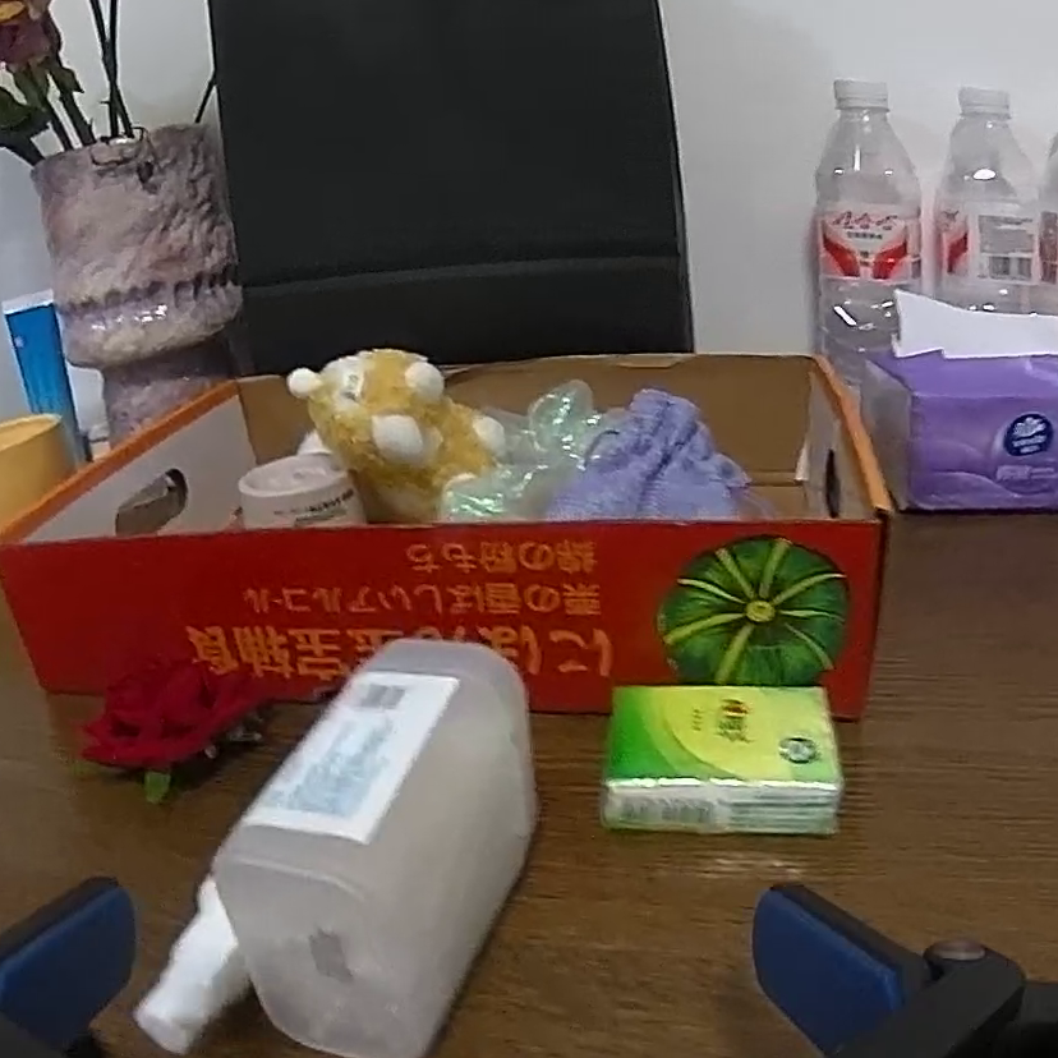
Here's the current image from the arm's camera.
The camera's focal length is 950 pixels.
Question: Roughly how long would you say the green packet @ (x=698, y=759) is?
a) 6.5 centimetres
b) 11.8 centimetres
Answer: a

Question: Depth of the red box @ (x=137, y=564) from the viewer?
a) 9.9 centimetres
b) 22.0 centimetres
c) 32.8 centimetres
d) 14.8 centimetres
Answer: c

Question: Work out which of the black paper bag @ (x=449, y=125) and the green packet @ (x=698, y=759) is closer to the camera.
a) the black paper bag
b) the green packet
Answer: b

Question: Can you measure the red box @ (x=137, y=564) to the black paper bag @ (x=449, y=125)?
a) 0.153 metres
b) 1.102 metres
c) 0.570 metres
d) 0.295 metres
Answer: d

